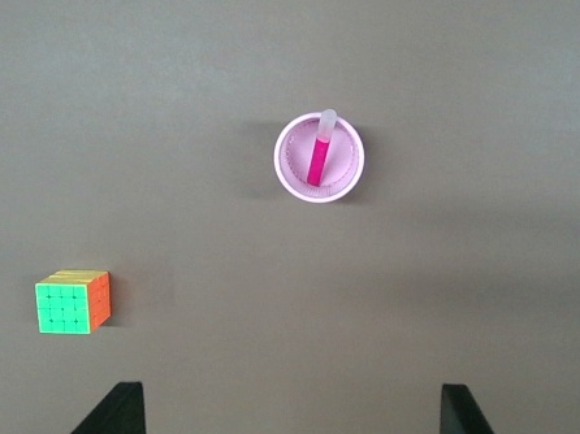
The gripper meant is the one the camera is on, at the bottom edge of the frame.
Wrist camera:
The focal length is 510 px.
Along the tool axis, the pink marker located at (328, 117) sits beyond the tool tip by 33.7 centimetres.
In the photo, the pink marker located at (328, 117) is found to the right of the gripper.
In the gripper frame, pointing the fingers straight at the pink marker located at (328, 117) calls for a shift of 1.3 centimetres right and 13.6 centimetres up.
